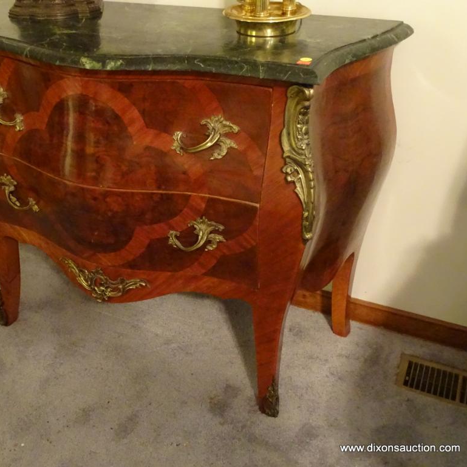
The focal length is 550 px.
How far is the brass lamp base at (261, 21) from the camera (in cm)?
101.8
